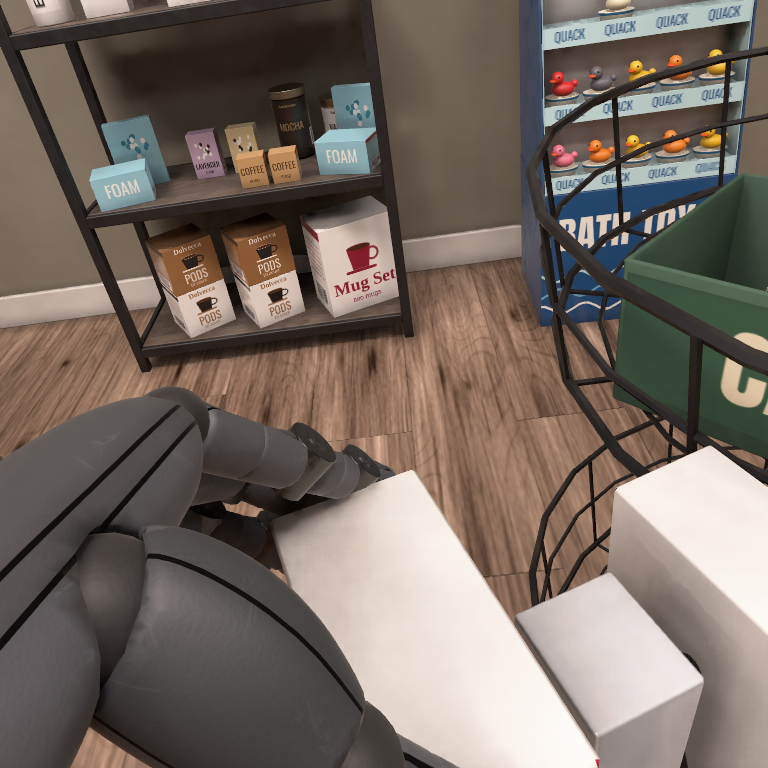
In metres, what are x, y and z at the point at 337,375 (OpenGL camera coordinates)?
(-0.092, 0.017, -1.291)

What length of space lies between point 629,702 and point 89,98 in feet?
4.778

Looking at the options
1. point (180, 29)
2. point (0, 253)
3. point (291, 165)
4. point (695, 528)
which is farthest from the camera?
point (0, 253)

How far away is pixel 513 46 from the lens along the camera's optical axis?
52.29 inches

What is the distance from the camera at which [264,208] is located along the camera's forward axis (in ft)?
4.956

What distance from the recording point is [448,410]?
115.5 centimetres

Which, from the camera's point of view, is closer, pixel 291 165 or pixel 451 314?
pixel 291 165

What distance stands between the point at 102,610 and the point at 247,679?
0.059 ft

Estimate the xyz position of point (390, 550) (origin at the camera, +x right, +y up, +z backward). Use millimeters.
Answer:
(2, -38, -150)

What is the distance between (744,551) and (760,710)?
0.042 metres

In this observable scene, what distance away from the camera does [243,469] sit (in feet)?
0.435

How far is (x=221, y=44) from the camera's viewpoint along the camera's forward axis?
131.0cm

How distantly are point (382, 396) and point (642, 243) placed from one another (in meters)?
0.795

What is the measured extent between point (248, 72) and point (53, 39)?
1.348 ft

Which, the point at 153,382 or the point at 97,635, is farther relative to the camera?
the point at 153,382

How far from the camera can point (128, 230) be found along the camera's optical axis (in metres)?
1.531

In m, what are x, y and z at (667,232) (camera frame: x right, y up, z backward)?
(0.127, 0.068, -0.292)

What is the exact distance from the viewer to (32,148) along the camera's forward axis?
141.6 centimetres

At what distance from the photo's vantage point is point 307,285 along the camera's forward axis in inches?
58.87

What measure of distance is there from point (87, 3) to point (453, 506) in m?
0.982

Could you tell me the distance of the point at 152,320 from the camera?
1462 mm

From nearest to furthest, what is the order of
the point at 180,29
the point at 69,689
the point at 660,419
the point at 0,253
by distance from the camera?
the point at 69,689 < the point at 660,419 < the point at 180,29 < the point at 0,253

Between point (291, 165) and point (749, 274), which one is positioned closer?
point (749, 274)
